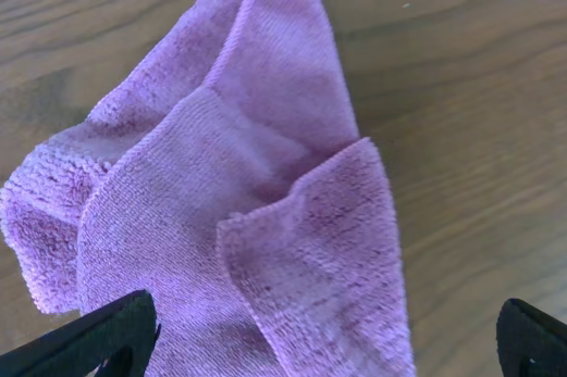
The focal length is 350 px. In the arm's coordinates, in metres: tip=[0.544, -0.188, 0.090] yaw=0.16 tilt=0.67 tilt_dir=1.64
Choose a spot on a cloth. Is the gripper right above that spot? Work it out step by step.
Cloth: pixel (205, 199)
Where the gripper would land: (315, 309)
Error right in the picture ≈ -0.049 m
Error up in the picture ≈ 0.045 m
Picture right, in the arm's axes = (cos(yaw), sin(yaw)) = (cos(0.16), sin(0.16)) = (0.987, 0.159)
Picture up, in the arm's axes = (-sin(yaw), cos(yaw)) = (-0.159, 0.987)
Move = error right * picture right + error up * picture up = -0.049 * (0.987, 0.159) + 0.045 * (-0.159, 0.987) = (-0.056, 0.037) m
Target = tip + move = (0.544, -0.188) + (-0.056, 0.037) = (0.488, -0.151) m
Distance to move = sqrt((-0.056)^2 + 0.037^2) = 0.067 m
Lined up (within 0.02 m)? 0.067 >= 0.02, so no
